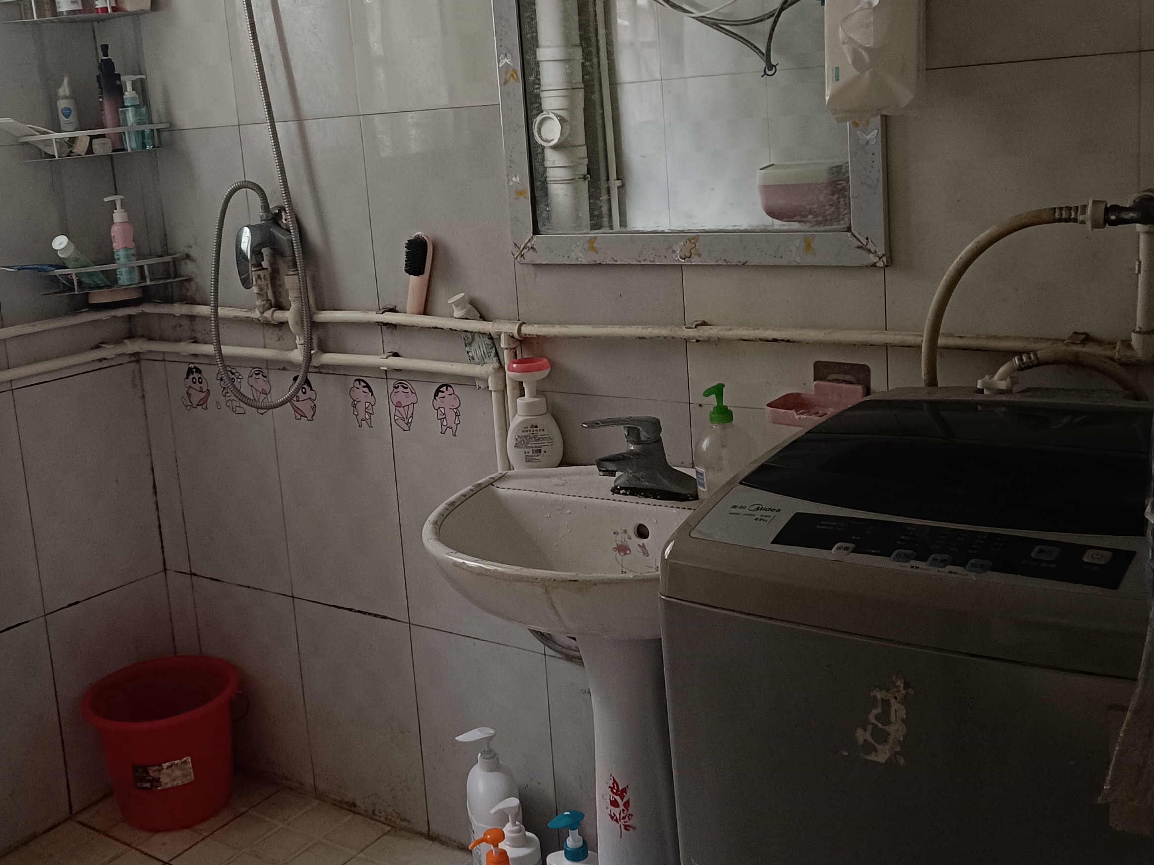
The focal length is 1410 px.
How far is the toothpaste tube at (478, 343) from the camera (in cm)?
228.2
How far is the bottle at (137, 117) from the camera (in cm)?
265.6
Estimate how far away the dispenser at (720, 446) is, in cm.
183.6
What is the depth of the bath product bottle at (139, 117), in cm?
265.6
